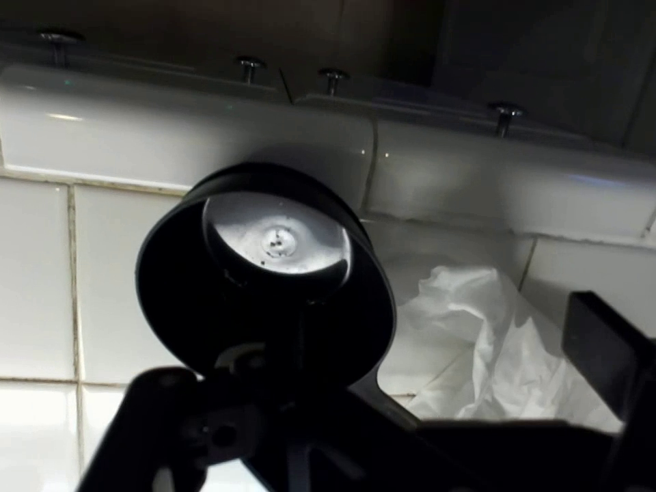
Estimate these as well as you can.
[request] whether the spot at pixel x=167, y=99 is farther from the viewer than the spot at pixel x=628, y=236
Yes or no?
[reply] no
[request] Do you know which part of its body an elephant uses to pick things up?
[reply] Its trunk
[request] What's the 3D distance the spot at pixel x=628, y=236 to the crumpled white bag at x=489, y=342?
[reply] 110 mm
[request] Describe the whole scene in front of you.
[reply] A round, dark container with a shiny, light-reflecting patch inside sits on a white tiled surface, with black gripper parts in front of it. To the right lies a crumpled, translucent white bag or sheet. Behind them is a raised tiled edge with small metal knobs or pegs, and the area beyond is dark.
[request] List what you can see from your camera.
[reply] I can see a dark round container, a crumpled white plastic-like sheet or bag, white tiles, small metal knobs or pegs, and black gripper parts.
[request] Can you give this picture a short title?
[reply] Dark container on white tiles
